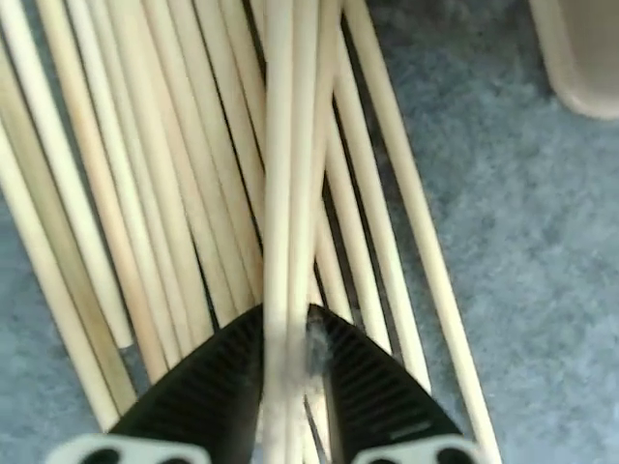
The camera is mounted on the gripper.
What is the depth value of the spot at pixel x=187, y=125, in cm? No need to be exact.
11 centimeters or so.
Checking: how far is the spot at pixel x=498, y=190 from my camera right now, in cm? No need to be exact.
I'd estimate 12 centimeters.
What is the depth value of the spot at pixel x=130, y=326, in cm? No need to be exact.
I'd estimate 12 centimeters.
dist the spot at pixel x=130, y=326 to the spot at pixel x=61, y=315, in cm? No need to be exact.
That's roughly 2 centimeters.
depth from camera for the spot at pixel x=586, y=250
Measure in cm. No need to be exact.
13 centimeters.
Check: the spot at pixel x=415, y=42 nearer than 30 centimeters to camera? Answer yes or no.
Yes.
